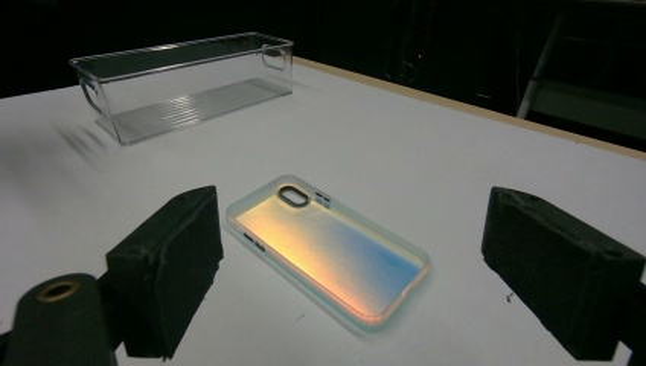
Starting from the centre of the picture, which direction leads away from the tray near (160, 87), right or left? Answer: right
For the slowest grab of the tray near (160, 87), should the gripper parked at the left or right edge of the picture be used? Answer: right
